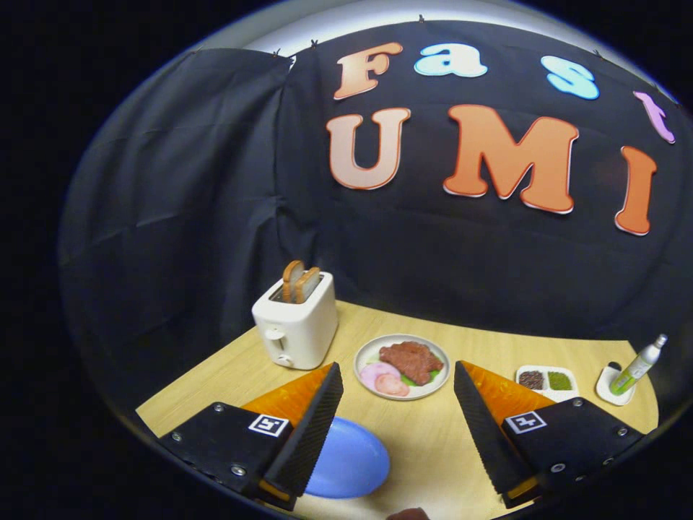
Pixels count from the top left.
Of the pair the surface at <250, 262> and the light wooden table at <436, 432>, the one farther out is the surface at <250, 262>.
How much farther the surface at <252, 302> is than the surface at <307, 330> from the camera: 52 centimetres.
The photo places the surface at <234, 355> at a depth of 50 centimetres.
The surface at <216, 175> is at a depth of 72 centimetres.
